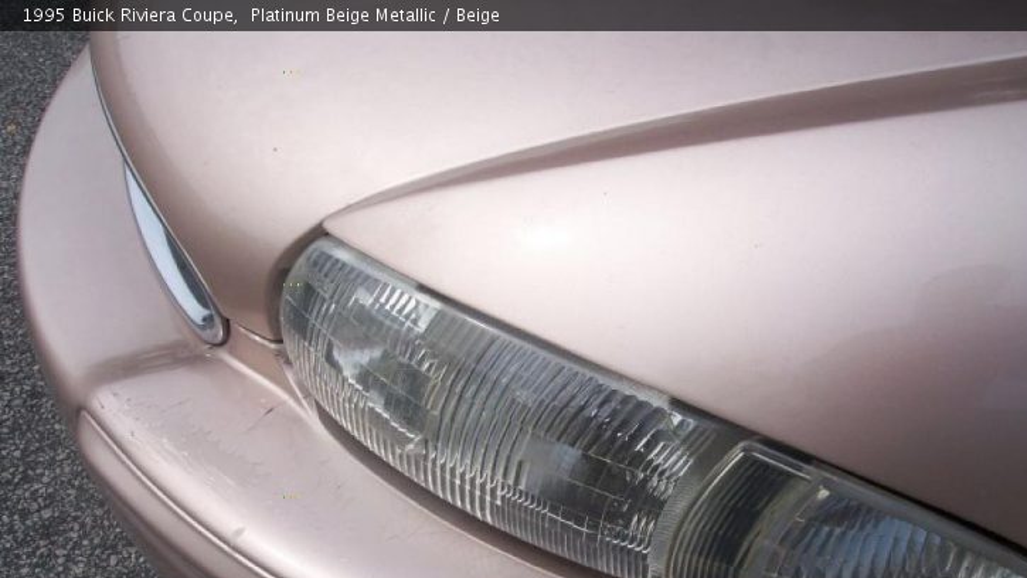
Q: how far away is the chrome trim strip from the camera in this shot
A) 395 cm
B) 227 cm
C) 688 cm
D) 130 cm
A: D
